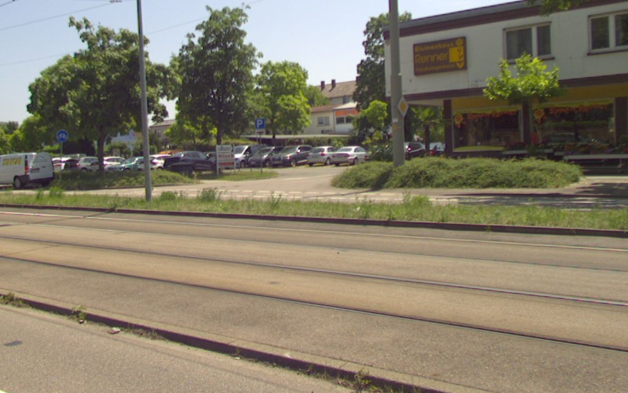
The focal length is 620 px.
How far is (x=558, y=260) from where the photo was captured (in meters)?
8.32

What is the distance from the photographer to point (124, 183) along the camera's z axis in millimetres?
29100

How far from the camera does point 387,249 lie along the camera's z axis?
9288 millimetres

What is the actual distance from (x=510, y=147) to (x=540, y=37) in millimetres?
4777

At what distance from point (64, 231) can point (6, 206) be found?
23.3 feet

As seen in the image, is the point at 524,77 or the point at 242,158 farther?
the point at 242,158

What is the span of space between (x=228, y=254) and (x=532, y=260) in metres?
4.09

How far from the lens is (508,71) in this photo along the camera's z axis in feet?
79.3

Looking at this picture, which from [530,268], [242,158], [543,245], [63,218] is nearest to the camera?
[530,268]

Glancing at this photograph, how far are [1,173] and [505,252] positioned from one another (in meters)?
30.7

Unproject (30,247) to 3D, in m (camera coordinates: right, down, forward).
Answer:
(-5.06, 0.90, 10.54)

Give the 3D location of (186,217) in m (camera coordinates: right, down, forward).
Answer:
(-2.99, 0.48, 14.22)

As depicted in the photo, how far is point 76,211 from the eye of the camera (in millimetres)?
16402

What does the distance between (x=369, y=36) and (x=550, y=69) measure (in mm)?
32563

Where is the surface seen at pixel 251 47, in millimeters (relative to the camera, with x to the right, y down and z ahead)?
(-3650, -8319, 35204)

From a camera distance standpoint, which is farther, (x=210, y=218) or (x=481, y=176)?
(x=481, y=176)

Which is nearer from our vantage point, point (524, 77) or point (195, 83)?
point (524, 77)

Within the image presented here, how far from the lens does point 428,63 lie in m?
29.1

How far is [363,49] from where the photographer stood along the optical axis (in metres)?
60.1

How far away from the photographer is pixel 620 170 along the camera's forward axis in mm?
23710

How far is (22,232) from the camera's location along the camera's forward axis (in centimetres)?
1261

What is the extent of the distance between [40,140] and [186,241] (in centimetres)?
6013

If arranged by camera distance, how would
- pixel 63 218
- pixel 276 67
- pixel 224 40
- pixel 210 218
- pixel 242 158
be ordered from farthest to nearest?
pixel 276 67, pixel 242 158, pixel 224 40, pixel 63 218, pixel 210 218
